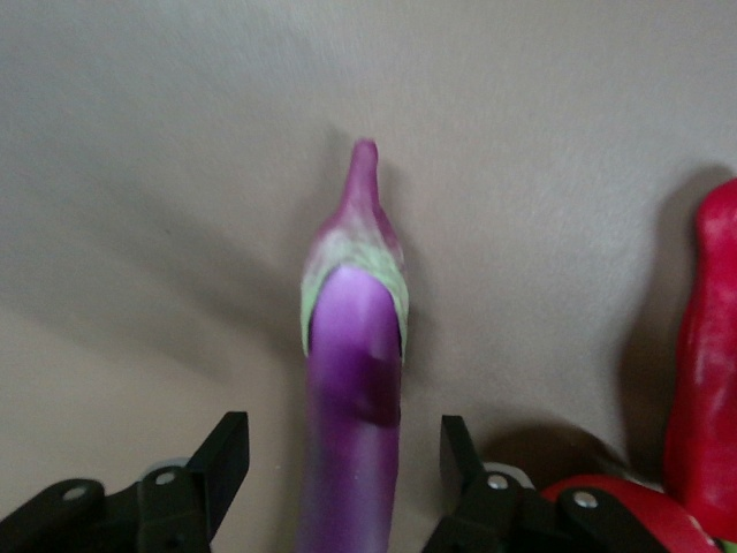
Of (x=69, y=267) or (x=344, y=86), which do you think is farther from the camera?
(x=69, y=267)

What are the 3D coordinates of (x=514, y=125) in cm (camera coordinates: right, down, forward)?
(4.9, -5.4, 15.3)

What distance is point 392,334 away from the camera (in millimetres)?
141

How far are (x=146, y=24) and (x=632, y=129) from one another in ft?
0.560

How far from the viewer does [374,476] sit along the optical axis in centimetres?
15.8

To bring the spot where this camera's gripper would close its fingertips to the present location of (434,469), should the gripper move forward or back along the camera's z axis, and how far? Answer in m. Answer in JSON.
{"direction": "forward", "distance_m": 0.029}

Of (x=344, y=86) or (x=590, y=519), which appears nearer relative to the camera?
(x=590, y=519)

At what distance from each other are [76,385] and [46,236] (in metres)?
0.066

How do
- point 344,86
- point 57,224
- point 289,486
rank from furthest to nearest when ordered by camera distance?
point 289,486 → point 57,224 → point 344,86

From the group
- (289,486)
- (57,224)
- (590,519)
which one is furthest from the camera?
(289,486)

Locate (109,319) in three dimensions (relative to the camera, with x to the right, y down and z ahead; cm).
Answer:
(-10.9, 1.6, 18.5)

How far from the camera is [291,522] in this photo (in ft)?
0.678

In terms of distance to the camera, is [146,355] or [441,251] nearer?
[441,251]

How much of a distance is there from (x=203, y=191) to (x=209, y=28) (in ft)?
0.183

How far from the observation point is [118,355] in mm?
189

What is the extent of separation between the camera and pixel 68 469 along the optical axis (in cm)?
20.7

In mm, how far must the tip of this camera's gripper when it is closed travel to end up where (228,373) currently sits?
60

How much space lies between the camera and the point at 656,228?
159 mm

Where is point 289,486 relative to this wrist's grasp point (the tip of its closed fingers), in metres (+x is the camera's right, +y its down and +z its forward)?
(-0.027, 0.031, 0.037)

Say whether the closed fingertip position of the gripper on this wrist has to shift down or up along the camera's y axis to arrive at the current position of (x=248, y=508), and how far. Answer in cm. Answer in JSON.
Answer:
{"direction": "down", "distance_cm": 4.3}

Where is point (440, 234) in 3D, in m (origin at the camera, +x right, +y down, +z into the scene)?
(0.025, -0.017, 0.165)

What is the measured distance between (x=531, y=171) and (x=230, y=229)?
0.370 feet

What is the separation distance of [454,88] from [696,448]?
157 mm

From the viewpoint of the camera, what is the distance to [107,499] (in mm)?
109

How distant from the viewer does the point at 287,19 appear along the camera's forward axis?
0.489ft

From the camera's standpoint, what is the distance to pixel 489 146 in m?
0.156
